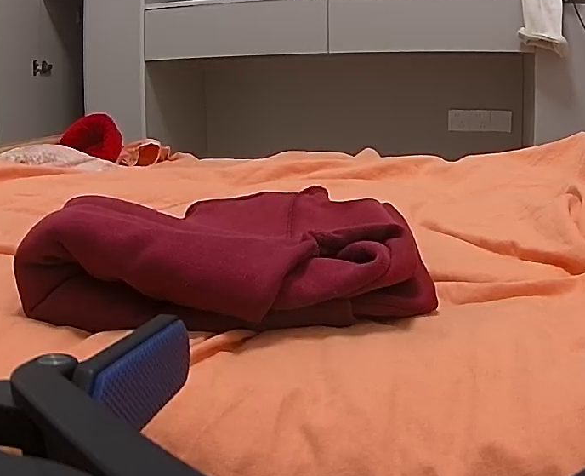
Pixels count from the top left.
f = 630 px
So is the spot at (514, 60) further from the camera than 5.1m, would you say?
No

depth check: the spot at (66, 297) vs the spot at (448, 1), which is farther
The spot at (448, 1)

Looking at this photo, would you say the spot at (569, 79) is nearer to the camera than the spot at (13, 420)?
No

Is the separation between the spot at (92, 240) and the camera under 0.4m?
Yes

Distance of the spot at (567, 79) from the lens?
1.76m

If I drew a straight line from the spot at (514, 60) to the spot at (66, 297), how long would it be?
2.26m

